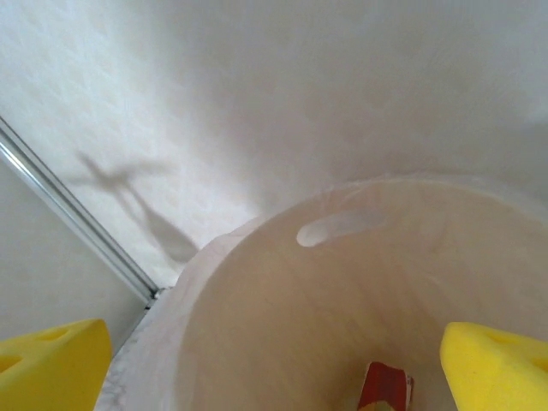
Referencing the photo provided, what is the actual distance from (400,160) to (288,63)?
137 millimetres

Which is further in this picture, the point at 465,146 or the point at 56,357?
the point at 465,146

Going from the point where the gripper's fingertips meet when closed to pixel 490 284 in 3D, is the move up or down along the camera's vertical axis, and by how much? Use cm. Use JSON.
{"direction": "down", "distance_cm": 2.8}

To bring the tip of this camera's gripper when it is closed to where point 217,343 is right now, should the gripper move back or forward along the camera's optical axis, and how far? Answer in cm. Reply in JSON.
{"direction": "forward", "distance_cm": 19.1}

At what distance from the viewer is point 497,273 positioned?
0.866ft

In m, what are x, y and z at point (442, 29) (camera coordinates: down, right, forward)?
(-0.125, 0.118, 0.234)

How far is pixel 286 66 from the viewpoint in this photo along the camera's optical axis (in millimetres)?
298

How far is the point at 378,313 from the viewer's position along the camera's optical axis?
0.405 m

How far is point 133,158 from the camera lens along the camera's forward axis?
0.499 metres

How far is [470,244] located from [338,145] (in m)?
0.147

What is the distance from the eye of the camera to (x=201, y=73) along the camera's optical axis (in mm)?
338

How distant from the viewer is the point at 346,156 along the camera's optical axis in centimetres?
34.1

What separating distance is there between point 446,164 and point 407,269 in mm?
115

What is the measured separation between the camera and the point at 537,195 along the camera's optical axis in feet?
0.955

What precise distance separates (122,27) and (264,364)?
1.207 ft

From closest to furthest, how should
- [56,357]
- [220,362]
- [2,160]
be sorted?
[56,357], [220,362], [2,160]

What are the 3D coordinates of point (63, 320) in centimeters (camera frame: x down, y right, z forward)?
(23.9, -44.6, 71.0)

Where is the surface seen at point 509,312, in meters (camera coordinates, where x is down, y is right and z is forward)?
(0.085, 0.190, 0.270)

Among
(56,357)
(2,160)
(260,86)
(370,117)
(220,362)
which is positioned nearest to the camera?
(56,357)

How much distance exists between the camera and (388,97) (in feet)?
0.925

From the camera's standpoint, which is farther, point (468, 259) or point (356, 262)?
point (356, 262)

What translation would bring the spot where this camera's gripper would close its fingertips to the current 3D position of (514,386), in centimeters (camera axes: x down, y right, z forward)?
(0.0, 4.8, -2.6)

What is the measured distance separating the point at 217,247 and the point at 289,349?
0.149m

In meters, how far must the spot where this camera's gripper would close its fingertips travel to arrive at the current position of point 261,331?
0.258

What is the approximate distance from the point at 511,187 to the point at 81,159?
607 millimetres

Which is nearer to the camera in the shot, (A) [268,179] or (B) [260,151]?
(B) [260,151]

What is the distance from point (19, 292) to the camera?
2.112ft
